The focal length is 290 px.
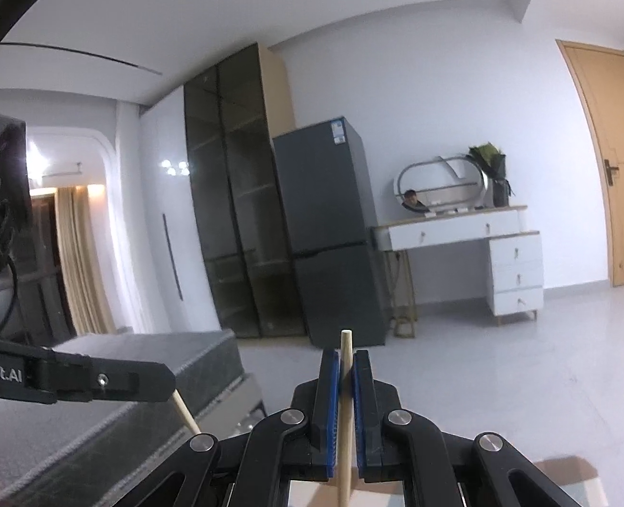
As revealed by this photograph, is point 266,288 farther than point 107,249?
No

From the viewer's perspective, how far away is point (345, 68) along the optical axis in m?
2.06

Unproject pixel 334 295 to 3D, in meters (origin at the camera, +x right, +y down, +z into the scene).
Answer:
(0.137, 0.255, 1.759)

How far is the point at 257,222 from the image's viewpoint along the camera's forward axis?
6.579 feet

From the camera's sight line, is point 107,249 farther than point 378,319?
Yes

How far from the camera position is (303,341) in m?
1.99

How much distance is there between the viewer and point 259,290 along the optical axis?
2.08m

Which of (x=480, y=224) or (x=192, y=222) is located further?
(x=192, y=222)

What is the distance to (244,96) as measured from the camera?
6.361 ft

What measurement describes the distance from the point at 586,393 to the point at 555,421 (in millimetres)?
230

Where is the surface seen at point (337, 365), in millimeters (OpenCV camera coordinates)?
(9, 42, 105)

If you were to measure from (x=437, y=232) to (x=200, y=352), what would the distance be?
132.7cm

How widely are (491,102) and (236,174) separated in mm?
1948

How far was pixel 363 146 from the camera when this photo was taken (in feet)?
6.74

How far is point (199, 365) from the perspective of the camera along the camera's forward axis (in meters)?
0.91

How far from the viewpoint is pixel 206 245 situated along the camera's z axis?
87.10 inches

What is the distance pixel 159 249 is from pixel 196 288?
0.56m

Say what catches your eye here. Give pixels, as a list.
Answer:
- pale wooden chopstick [344, 428]
